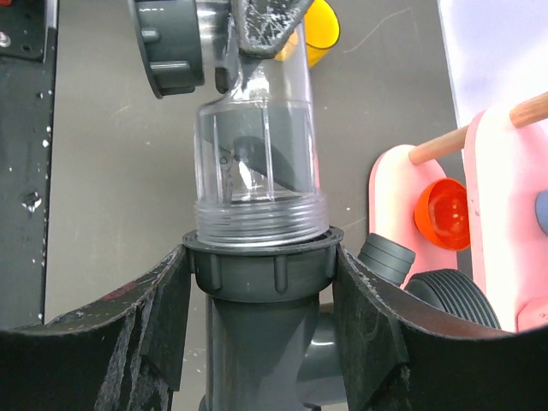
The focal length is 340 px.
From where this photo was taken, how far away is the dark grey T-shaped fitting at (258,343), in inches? 5.2
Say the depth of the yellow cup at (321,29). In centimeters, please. 47.9
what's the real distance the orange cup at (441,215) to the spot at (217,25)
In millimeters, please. 506
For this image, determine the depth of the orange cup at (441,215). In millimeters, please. 529
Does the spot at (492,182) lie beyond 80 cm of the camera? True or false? false
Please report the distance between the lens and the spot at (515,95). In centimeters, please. 62.0
